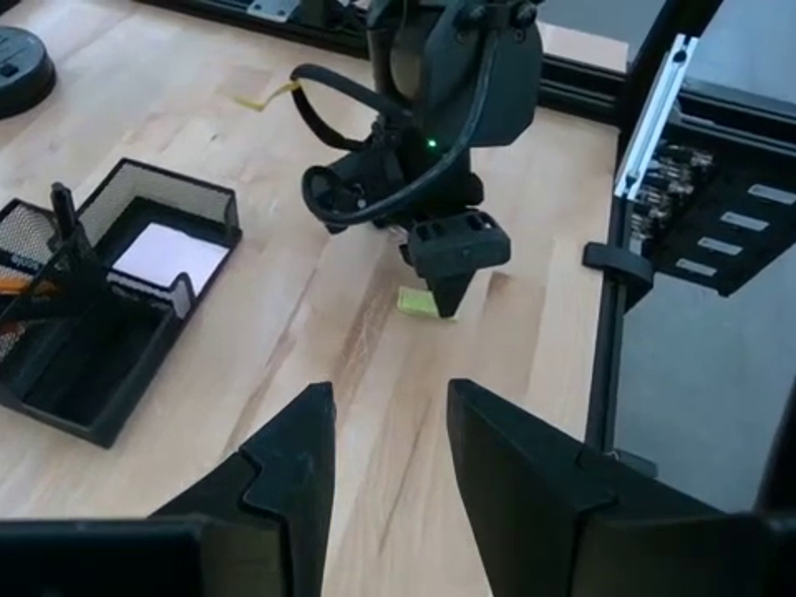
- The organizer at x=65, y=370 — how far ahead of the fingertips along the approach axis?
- 24.3 cm
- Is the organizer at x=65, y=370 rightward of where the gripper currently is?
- No
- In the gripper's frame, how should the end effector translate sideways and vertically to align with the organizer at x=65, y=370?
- 20.4 cm to the left, 11.8 cm down
